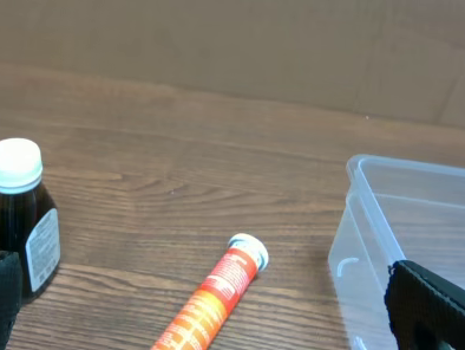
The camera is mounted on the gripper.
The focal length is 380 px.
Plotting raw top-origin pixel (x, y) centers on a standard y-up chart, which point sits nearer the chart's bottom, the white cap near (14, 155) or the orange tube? the white cap
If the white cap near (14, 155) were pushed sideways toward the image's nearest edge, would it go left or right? left
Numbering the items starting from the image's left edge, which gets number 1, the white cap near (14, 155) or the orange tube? the white cap
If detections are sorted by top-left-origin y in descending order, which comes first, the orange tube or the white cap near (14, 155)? the orange tube
